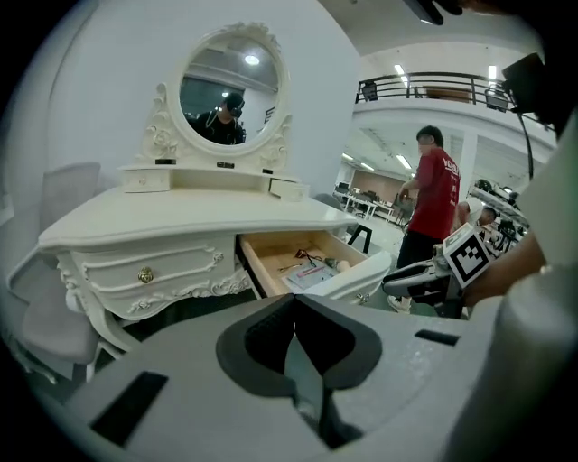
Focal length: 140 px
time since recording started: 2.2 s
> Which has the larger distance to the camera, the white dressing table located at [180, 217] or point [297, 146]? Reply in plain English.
Point [297, 146] is the more distant one.
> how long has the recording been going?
2.2 seconds
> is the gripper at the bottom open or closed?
it looks closed
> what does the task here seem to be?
it looks like someone is using a gripper to open or close a drawer of the white dressing table.
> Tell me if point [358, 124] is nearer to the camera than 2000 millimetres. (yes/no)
no
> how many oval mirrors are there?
just one
